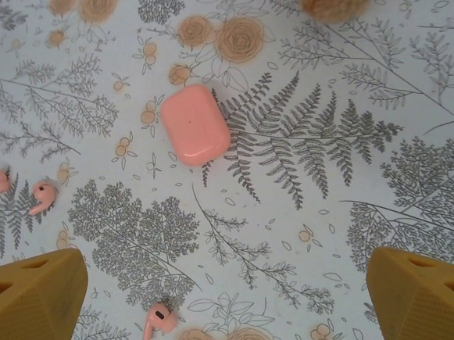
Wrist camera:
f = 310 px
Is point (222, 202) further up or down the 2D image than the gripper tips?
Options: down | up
up
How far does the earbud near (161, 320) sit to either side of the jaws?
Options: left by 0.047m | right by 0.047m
left by 0.047m
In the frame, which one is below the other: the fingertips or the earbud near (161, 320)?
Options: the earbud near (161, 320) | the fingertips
the earbud near (161, 320)
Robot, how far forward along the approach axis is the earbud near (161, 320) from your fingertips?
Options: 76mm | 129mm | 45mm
76mm
